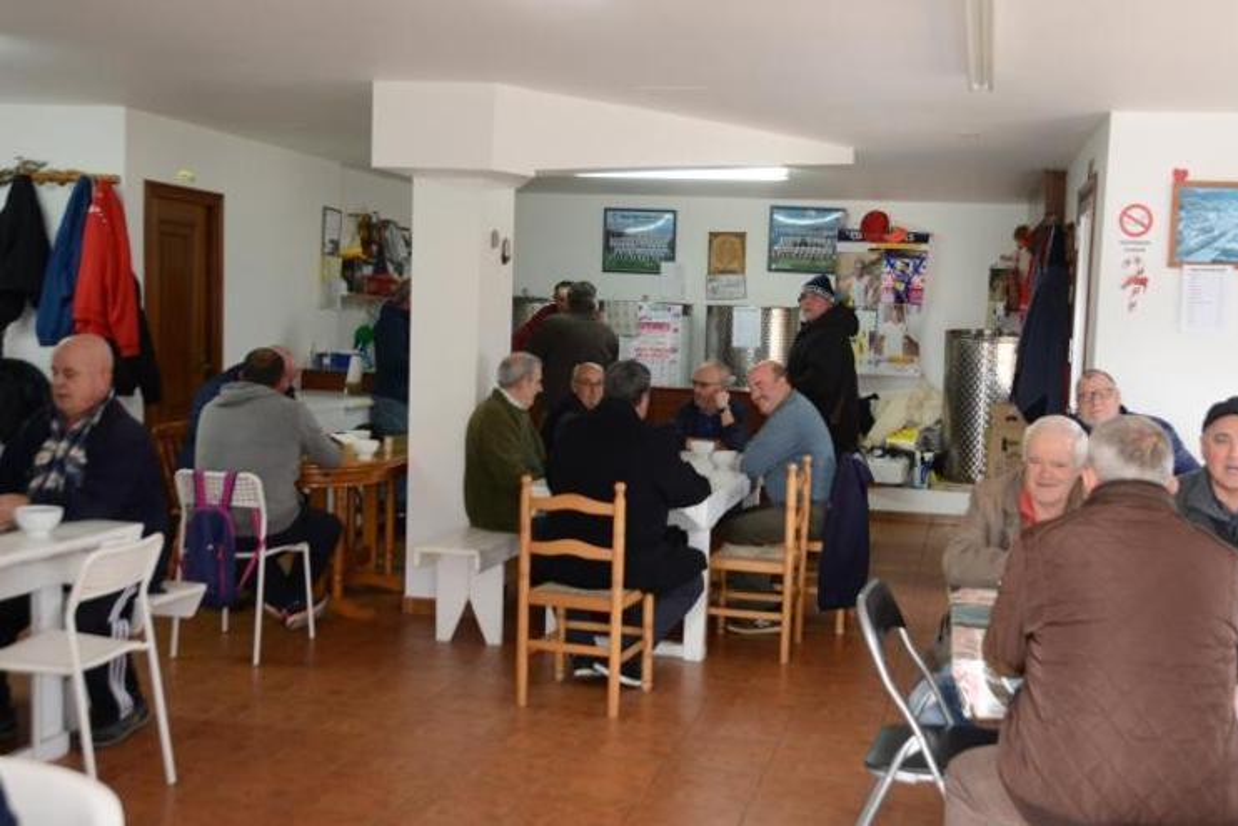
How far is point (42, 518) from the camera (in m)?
4.04
